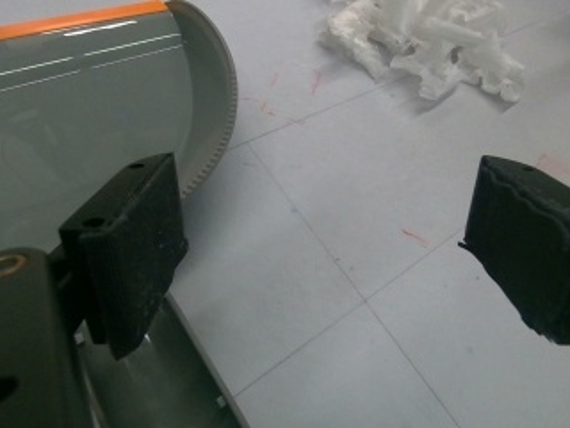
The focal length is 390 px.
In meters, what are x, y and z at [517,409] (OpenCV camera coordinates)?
(0.089, 0.075, 0.143)

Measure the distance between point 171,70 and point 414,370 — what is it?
17.9 cm

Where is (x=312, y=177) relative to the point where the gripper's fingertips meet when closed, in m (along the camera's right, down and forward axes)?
(0.003, -0.013, 0.074)

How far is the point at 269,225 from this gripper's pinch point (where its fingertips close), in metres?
0.060

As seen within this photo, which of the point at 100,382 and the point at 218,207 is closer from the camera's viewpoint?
the point at 100,382

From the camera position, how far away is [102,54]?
196 mm

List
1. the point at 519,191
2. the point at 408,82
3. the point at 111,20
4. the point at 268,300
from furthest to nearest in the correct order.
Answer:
the point at 408,82, the point at 111,20, the point at 268,300, the point at 519,191

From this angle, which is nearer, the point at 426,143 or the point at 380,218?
the point at 380,218

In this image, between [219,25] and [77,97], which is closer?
[77,97]

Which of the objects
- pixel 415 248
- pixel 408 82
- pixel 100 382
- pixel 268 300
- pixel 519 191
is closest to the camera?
pixel 519 191

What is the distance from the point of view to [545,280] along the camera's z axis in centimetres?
7.7

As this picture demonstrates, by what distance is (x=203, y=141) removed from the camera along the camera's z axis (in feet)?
0.575

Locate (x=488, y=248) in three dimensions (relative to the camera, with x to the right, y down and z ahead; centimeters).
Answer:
(5.1, 0.9, 9.4)

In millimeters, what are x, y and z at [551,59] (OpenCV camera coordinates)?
(192, -111, 267)

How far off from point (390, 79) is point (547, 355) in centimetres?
16.3

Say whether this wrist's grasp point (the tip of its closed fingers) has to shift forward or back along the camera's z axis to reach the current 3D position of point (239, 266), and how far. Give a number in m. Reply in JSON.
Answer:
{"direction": "forward", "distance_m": 0.046}

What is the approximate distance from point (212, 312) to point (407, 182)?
111 millimetres

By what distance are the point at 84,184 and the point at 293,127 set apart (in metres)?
0.097

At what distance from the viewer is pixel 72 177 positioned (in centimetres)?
16.2

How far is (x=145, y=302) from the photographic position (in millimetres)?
82

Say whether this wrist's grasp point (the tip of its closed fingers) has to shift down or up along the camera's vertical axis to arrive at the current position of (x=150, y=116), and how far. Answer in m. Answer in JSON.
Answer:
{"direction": "up", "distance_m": 0.041}

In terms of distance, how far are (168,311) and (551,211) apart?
0.120 metres

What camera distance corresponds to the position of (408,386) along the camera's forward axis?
14.1 centimetres

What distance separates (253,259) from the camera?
0.156 m

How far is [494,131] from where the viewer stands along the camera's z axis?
0.717 ft

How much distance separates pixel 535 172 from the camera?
90mm

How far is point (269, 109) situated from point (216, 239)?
0.255 feet
